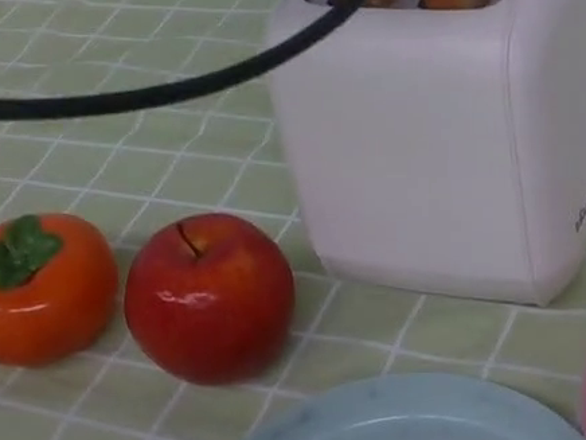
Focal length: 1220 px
Looking at the spot at (545, 357) and the spot at (320, 26), what sits nearer the lens is the spot at (320, 26).
A string stretched from the spot at (393, 39) to the spot at (100, 314) would measure 0.230 m.
Seen from the camera, the spot at (81, 88) lies at a depth of 0.860 m.
